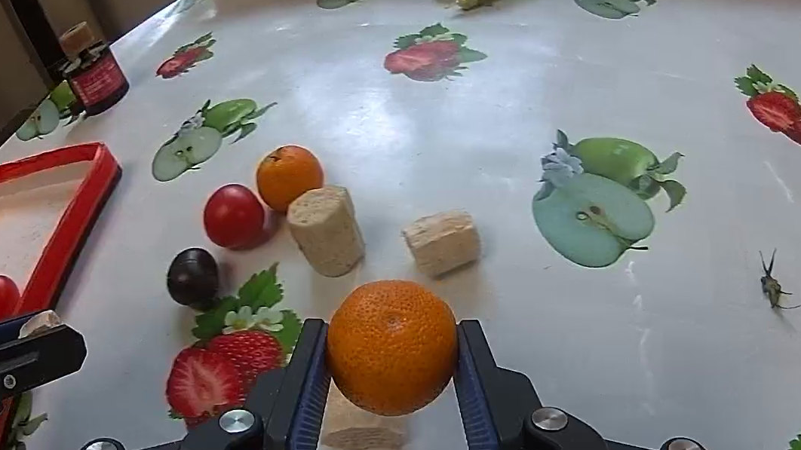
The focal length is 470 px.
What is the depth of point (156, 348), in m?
0.199
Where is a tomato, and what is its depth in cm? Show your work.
Pixel: (235, 219)
Edge pixels: (234, 184), (234, 249)
Apparent span = 249 - 184 = 65 px
True span ~ 3.3 cm
Distance = focal length * true span / apparent span = 470 * 3.3 / 65 = 23.9 cm
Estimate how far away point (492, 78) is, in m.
0.295
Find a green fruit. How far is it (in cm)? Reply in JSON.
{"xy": [592, 219], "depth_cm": 20.3}
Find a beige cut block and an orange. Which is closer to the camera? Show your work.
Beige cut block: pixel (323, 229), depth ~ 18.8 cm
Orange: pixel (391, 338), depth ~ 10.4 cm
Depths: 10.4 < 18.8
Closer: orange
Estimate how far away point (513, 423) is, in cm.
7.7
